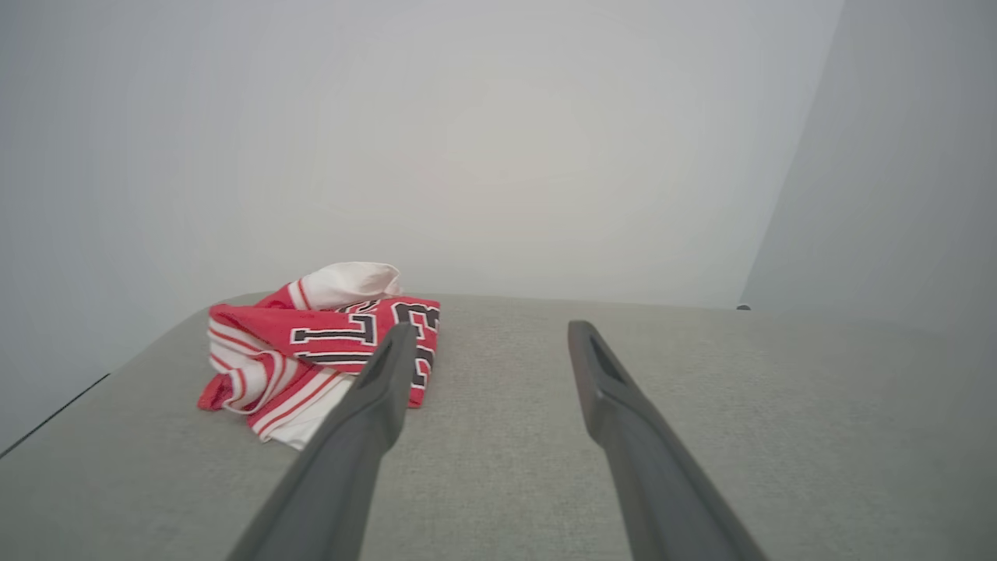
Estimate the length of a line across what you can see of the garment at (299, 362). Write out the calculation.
True span: about 21.4 cm
Endpoints: (201, 397), (438, 313)
Apparent span = sqrt((438 - 201)^2 + (397 - 313)^2) = 251 px
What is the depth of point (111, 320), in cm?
75.5
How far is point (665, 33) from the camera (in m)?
0.59
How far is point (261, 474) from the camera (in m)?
0.25
